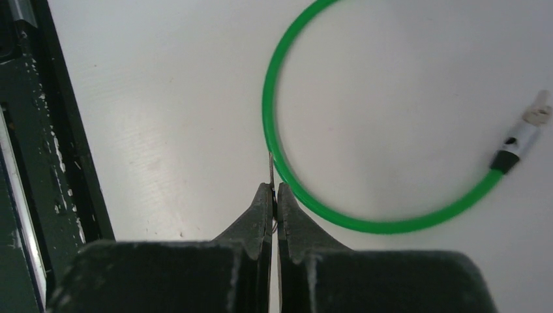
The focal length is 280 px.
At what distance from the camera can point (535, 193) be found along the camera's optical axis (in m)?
0.302

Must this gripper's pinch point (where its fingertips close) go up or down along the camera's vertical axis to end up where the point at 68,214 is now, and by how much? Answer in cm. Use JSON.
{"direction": "down", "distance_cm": 4.6}

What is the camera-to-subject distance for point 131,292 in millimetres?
31

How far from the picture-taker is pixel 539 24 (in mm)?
318

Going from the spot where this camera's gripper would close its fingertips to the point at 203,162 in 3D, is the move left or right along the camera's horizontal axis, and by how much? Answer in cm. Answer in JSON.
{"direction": "left", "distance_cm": 8.0}

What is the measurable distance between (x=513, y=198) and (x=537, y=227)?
39 millimetres

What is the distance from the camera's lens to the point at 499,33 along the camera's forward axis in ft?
1.041

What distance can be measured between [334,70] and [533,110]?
22.4 cm

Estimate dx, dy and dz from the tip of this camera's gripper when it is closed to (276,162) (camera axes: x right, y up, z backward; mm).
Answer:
(-1, 10, -149)

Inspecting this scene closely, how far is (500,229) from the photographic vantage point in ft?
0.982

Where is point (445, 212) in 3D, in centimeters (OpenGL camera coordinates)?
(17.4, -5.9, -29.2)

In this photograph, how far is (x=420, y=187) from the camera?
11.94 inches

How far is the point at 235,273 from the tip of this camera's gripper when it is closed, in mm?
115

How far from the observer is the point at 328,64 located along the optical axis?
315mm

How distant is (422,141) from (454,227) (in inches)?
3.87

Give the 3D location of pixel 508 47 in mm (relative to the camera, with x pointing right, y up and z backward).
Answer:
(261, 124, -316)

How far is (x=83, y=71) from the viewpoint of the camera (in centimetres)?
31.4

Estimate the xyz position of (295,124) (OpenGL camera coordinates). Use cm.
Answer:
(1.8, 3.5, -30.9)

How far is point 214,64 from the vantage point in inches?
12.38

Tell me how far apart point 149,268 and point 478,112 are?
1.215ft

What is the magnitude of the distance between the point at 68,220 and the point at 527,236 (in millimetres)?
492

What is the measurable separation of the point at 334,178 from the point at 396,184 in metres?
0.067
